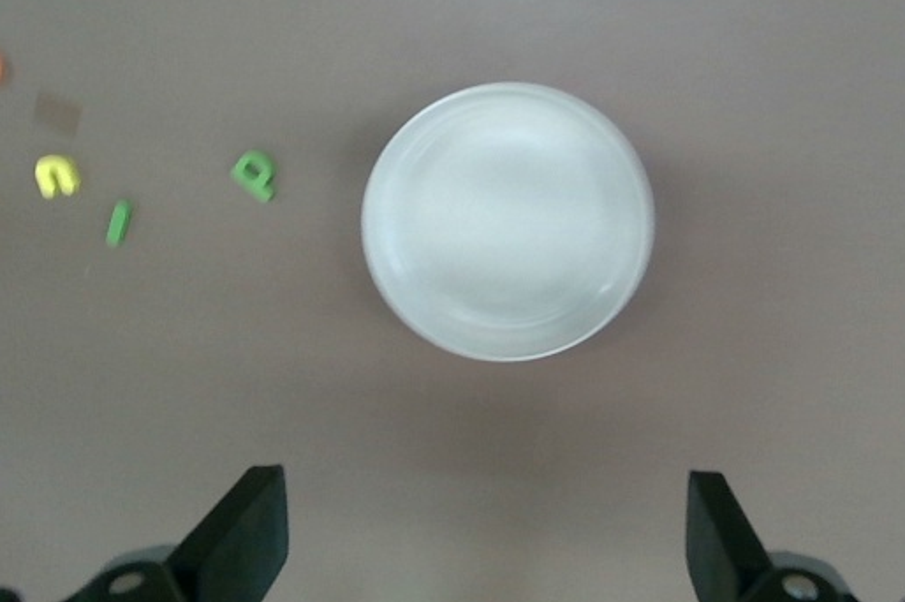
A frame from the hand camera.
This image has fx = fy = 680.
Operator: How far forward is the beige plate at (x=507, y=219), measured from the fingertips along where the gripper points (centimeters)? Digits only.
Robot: 33.4
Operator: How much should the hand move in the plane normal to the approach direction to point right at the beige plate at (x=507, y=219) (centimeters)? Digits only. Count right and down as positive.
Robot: [-0.8, -3.4]
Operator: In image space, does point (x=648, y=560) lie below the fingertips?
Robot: yes
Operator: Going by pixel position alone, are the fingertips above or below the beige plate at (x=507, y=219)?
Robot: below
